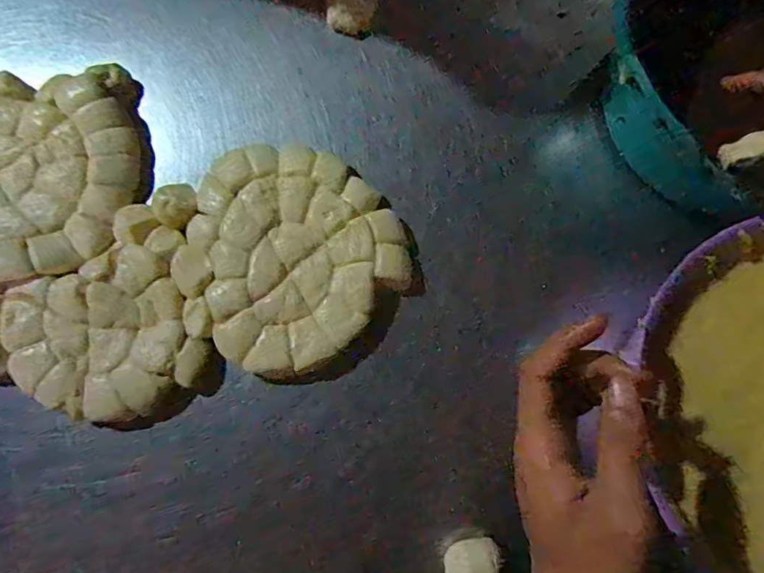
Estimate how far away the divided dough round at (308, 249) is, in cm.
45.4
